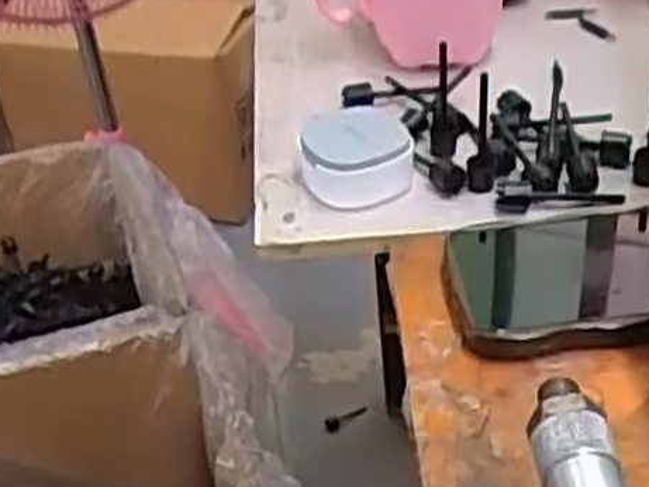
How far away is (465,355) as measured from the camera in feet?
1.42

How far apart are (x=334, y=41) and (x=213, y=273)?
0.52 metres

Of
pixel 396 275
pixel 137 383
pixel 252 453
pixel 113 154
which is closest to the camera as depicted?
pixel 396 275

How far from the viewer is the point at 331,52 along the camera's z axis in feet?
2.12

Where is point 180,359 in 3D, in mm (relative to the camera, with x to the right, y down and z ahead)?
(-117, 95, 856)

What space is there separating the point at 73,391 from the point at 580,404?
0.62 metres

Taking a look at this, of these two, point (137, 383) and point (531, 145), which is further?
point (137, 383)

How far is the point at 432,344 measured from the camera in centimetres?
44.1

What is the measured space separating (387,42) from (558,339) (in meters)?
0.30

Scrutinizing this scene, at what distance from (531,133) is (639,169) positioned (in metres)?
0.06

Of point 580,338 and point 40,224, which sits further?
point 40,224

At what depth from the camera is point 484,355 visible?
0.43 m

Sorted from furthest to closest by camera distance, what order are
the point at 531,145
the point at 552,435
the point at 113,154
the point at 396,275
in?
1. the point at 113,154
2. the point at 531,145
3. the point at 396,275
4. the point at 552,435

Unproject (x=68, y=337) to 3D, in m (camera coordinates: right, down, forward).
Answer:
(-0.209, 0.077, 0.864)

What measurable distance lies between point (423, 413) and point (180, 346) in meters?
0.47

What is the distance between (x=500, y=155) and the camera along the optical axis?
1.743ft

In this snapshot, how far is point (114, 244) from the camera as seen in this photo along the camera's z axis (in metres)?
1.15

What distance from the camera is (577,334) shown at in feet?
1.37

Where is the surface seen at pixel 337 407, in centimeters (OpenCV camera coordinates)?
(1.7, 21.6, 137.7)

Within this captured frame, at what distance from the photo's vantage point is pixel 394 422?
53.61 inches

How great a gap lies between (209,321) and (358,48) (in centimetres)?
31.0

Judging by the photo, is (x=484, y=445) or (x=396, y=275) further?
(x=396, y=275)

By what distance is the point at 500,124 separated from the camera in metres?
0.56
